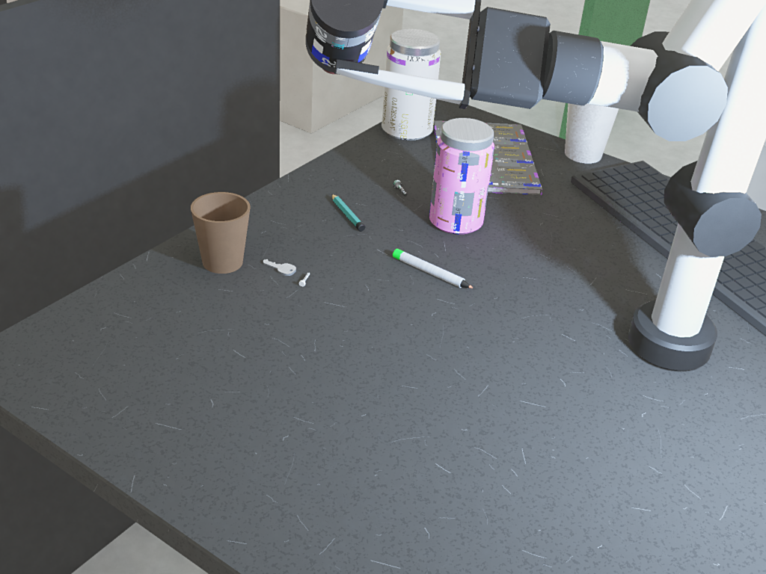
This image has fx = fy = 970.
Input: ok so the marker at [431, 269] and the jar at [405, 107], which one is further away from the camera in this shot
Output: the jar
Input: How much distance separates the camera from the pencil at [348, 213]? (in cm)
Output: approx. 126 cm
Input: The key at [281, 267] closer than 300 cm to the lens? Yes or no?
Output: yes
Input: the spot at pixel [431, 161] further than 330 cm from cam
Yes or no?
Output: no
